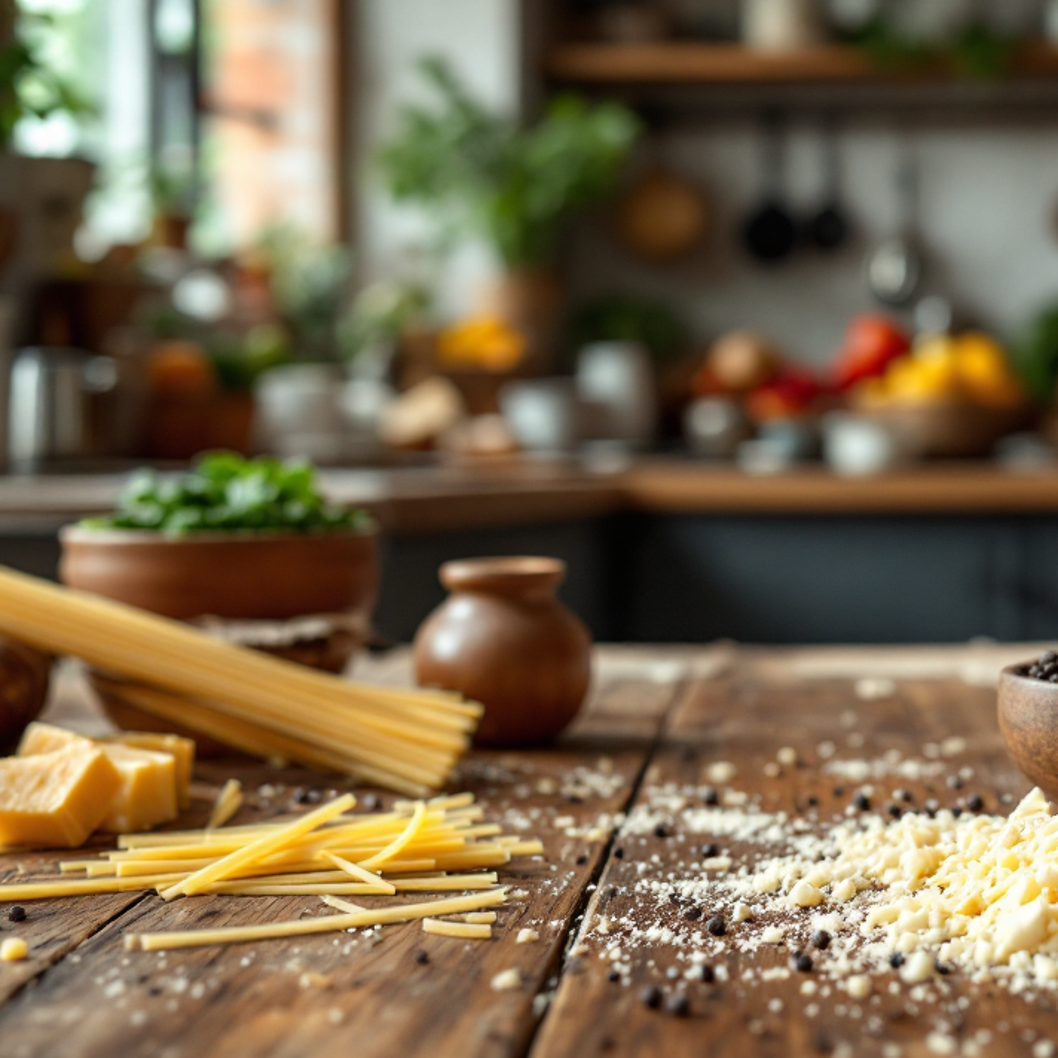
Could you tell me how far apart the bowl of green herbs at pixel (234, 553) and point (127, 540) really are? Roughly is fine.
48mm
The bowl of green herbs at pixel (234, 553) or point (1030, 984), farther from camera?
the bowl of green herbs at pixel (234, 553)
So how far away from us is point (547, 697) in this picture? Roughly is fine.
1106mm
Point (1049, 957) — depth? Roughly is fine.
774mm
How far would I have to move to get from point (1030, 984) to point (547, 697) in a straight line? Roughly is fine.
393mm
